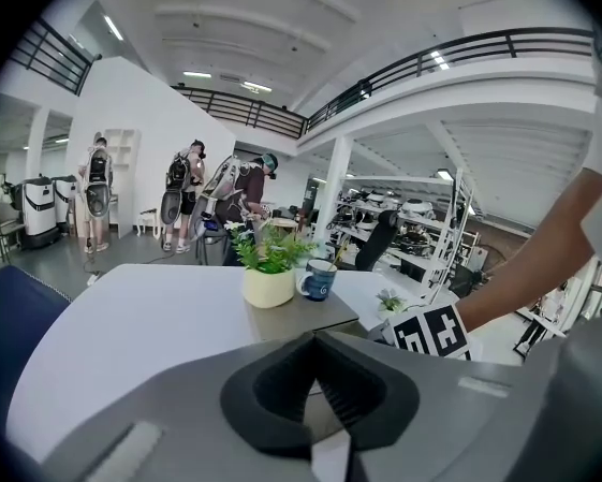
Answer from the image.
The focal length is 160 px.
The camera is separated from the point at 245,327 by 31.1 cm.
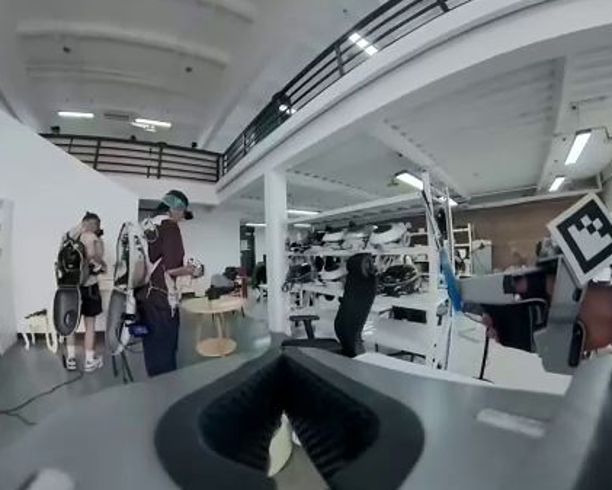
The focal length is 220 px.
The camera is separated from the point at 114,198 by 227.6 cm.
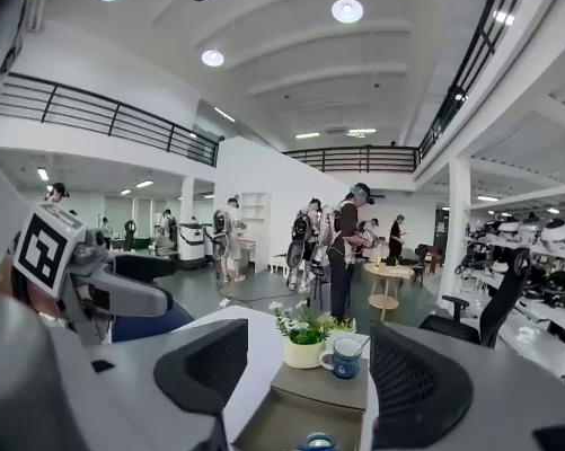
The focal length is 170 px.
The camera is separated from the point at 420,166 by 311.9 cm.
